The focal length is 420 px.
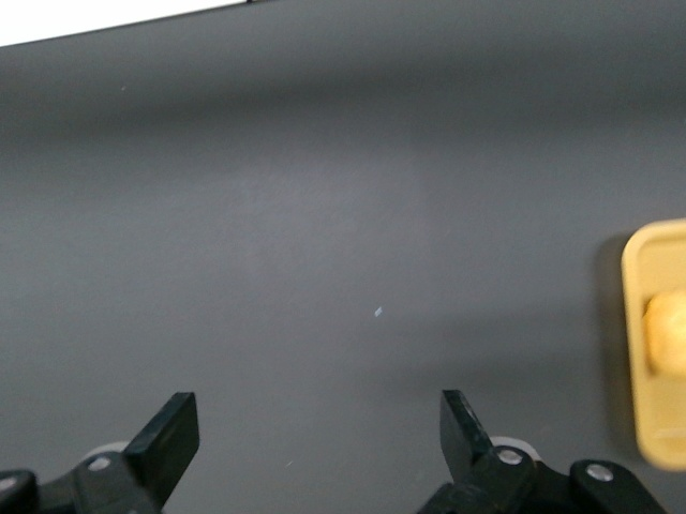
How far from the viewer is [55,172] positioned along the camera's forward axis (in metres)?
0.527

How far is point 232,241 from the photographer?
510 mm

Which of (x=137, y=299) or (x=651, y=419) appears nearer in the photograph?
(x=651, y=419)

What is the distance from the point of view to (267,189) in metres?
0.504

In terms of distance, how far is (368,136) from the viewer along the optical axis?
490 millimetres

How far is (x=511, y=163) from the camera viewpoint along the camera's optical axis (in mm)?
476

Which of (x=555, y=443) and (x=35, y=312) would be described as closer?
(x=555, y=443)

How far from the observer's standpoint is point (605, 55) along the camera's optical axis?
0.462 metres

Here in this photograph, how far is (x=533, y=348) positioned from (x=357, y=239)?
0.795 feet

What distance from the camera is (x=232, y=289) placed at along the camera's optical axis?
1.684 feet

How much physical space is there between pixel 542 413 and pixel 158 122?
58.4cm

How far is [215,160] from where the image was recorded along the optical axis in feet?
1.666

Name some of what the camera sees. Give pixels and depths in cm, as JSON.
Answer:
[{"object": "potato", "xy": [670, 333], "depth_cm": 41.9}]

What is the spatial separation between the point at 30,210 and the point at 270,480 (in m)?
0.464

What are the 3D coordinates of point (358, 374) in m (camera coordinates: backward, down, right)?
(-0.504, 0.137, 0.015)

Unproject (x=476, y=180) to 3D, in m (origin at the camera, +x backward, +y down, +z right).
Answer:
(-0.481, -0.094, 0.151)

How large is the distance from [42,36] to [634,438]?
868 mm
